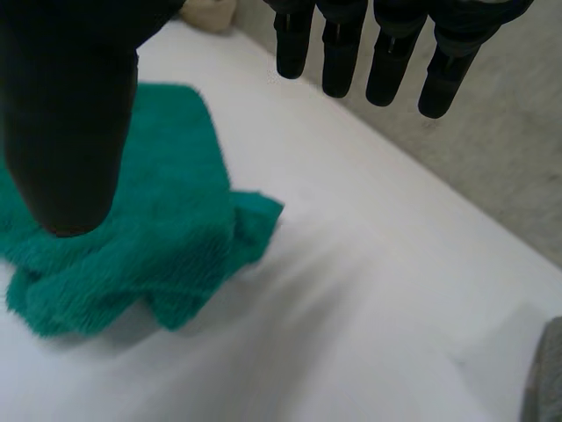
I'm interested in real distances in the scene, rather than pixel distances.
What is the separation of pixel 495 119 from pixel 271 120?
367mm

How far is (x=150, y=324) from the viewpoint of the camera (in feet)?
0.717

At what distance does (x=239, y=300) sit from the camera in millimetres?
259

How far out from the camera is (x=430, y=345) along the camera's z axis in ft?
0.997

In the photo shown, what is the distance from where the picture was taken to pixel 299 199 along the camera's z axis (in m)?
0.391

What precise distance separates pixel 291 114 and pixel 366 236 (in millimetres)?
269

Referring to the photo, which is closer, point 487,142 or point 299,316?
point 299,316

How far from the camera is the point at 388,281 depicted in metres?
0.346

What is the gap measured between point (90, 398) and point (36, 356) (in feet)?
0.122

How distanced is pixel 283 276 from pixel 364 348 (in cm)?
8.6

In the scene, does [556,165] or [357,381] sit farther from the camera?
[556,165]

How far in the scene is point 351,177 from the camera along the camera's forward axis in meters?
0.488

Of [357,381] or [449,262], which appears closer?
[357,381]

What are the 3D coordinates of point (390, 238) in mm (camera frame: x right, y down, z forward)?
(132, 36, 406)

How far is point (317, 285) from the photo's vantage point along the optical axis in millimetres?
302

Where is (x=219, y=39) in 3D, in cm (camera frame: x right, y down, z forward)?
(-11.8, -34.0, 69.3)

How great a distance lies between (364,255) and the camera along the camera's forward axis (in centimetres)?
36.0

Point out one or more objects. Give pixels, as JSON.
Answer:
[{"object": "grey cloth", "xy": [549, 381]}]
